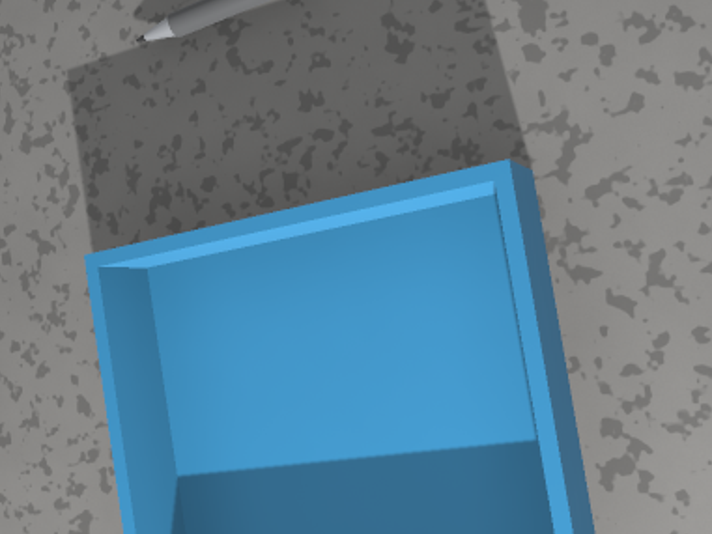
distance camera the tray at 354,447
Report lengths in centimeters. Approximately 37.4 cm
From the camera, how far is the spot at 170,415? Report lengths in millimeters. Approximately 407 mm
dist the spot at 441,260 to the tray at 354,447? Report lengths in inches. Approximately 3.2 in
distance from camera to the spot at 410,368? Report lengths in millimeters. Approximately 366 mm
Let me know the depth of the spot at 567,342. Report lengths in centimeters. Approximately 34.6 cm
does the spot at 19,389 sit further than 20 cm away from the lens Yes
